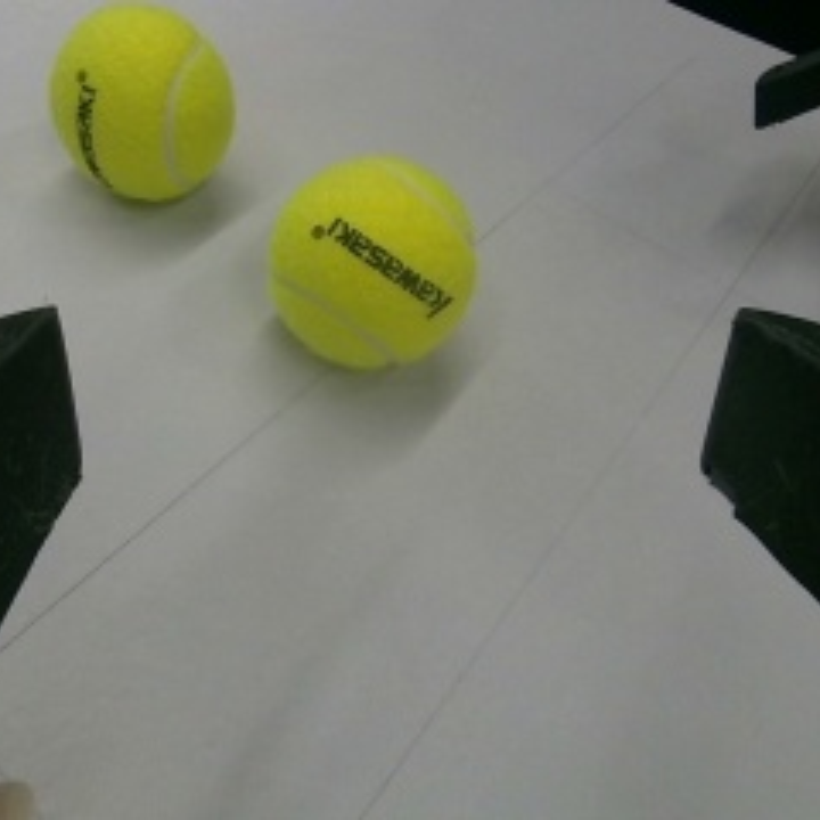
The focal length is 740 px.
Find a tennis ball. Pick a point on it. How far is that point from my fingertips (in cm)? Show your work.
Where the fingertips would meet: pixel (377, 378), depth ≈ 10.8 cm
Tennis ball: pixel (141, 93), depth ≈ 24.6 cm
Forward = object depth - fingertip depth = 24.6 - 10.8 = 13.8 cm
Right of the fingertips ≈ -7.2 cm
Down from the fingertips ≈ -10.1 cm
Total distance = √(forward² + right² + down²) = √(13.8² + (-7.2)² + (-10.1)²) = 18.6 cm
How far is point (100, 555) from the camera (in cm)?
20.0
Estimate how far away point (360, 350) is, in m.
0.225
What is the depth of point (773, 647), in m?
0.214
